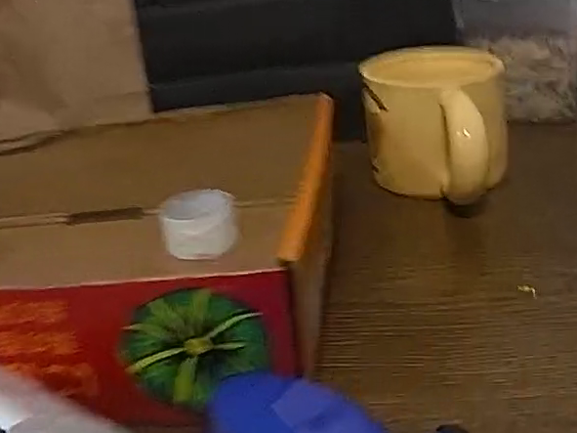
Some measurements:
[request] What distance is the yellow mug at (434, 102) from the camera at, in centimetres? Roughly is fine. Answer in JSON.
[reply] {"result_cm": 41}
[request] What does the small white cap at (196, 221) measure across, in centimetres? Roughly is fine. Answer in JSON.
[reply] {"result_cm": 4}
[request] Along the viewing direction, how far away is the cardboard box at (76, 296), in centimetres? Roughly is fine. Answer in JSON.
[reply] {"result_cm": 27}
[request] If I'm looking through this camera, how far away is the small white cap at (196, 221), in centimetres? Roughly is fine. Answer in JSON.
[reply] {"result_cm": 42}
